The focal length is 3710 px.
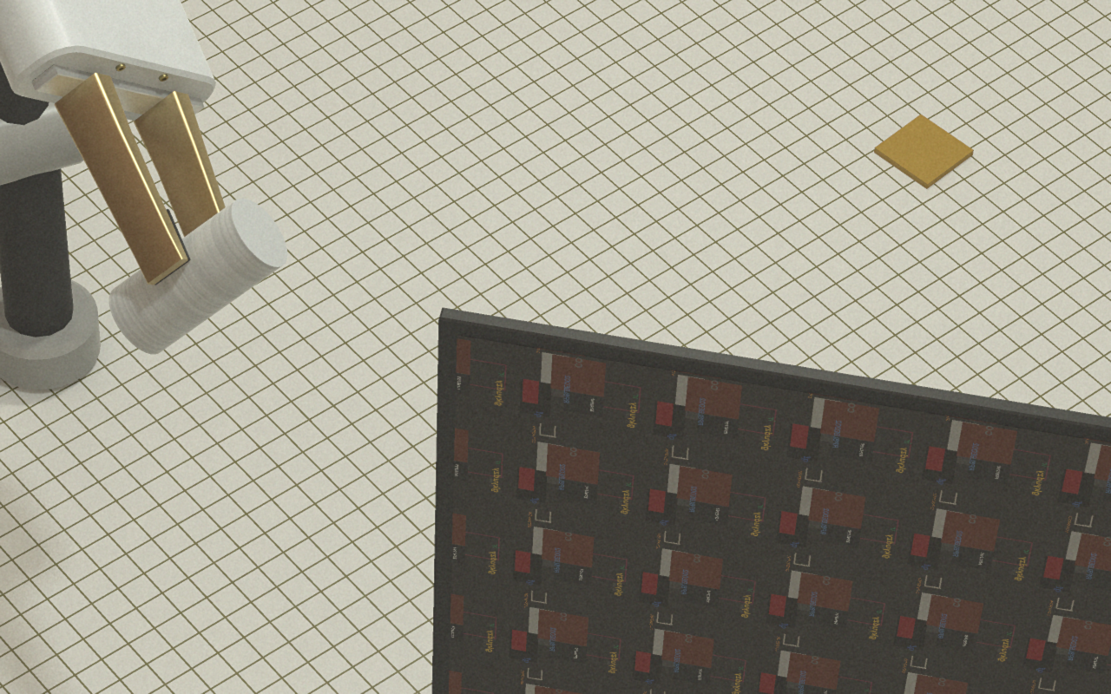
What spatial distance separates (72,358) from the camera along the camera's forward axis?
2.214m

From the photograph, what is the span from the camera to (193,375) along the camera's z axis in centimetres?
224.1

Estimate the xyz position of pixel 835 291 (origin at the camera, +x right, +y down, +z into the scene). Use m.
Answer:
(0.174, -0.034, 2.306)

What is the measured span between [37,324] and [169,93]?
1.310 ft

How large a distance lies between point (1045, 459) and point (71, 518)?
2.254 feet

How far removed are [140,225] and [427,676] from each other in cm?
43.1

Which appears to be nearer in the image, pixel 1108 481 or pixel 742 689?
pixel 1108 481

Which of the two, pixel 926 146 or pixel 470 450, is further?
pixel 926 146

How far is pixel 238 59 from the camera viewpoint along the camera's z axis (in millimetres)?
2427

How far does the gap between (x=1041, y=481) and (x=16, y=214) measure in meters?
0.693

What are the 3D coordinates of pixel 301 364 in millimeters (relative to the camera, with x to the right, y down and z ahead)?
(-154, 11, 2250)

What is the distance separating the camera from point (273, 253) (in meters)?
1.762

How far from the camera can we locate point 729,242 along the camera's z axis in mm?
2331

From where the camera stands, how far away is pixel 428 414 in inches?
87.67

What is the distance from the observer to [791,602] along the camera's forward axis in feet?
5.952

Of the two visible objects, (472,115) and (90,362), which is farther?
(472,115)

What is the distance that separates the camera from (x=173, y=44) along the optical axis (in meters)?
1.836

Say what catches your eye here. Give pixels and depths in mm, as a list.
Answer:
- tile (923, 151): 2385 mm
